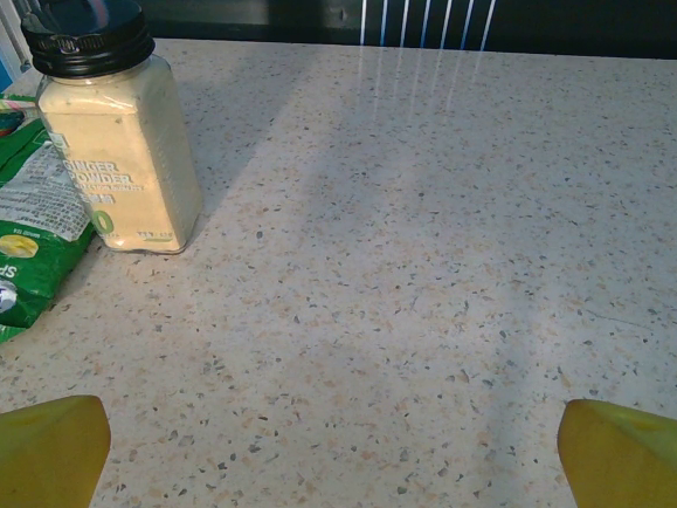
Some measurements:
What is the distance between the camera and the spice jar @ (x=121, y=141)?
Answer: 17.4 centimetres
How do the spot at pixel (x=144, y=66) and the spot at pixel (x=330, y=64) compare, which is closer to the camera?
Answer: The spot at pixel (x=144, y=66)
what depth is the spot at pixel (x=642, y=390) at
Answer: 18.3 centimetres
